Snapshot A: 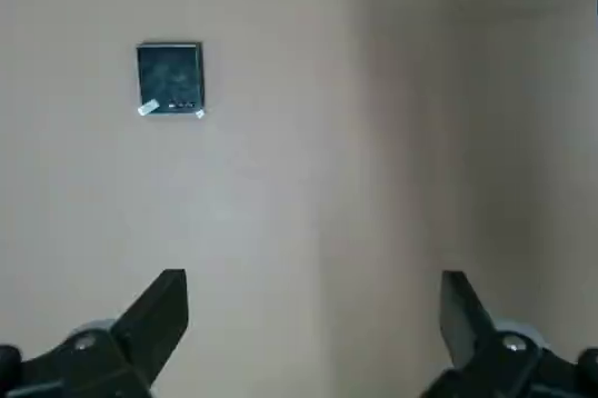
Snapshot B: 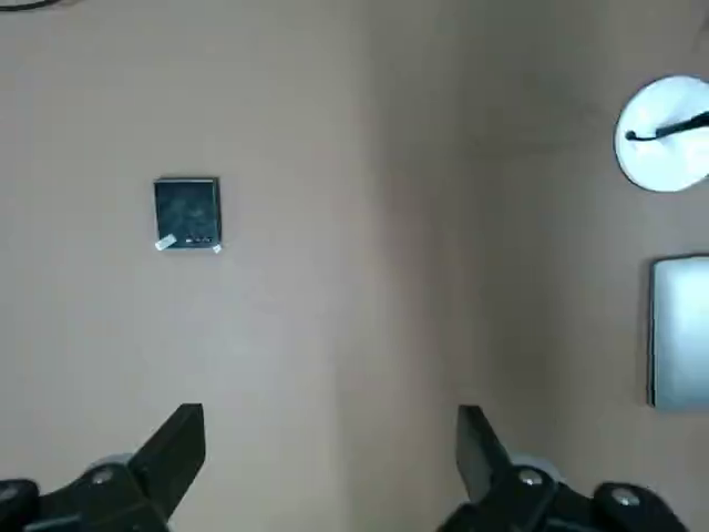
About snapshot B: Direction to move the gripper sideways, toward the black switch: left.
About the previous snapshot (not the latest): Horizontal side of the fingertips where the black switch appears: left
